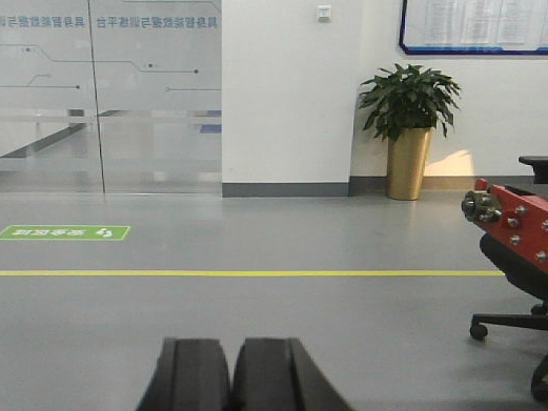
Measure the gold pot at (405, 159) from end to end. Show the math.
Real size ≈ 52.4 cm
Edges: (398, 199), (412, 128)
Size in the image = sqrt((412 - 398)^2 + (199 - 128)^2) = 72 px
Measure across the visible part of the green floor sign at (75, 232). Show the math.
Real size ≈ 75.2 cm
Edges: (0, 232), (127, 232)
Size in the image = 127 - 0 = 127 px
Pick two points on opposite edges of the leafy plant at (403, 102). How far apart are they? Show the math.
Real size ≈ 64.0 cm
Edges: (361, 102), (454, 102)
Size in the image = 454 - 361 = 93 px
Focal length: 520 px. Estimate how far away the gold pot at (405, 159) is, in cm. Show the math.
Depth = focal length * real size / size in the image = 520 * 52.4 / 72 = 378.4 cm
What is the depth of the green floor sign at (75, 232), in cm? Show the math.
Depth = focal length * real size / size in the image = 520 * 75.2 / 127 = 307.9 cm
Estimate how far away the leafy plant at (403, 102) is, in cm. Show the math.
Depth = focal length * real size / size in the image = 520 * 64.0 / 93 = 357.8 cm
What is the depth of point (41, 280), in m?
2.438
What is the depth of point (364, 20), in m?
3.725
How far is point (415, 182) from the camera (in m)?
3.776
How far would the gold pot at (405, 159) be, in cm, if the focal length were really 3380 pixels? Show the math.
Depth = focal length * real size / size in the image = 3380 * 52.4 / 72 = 2459.9 cm
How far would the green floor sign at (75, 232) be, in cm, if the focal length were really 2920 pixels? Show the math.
Depth = focal length * real size / size in the image = 2920 * 75.2 / 127 = 1729.0 cm
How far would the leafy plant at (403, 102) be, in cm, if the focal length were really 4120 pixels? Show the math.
Depth = focal length * real size / size in the image = 4120 * 64.0 / 93 = 2835.3 cm
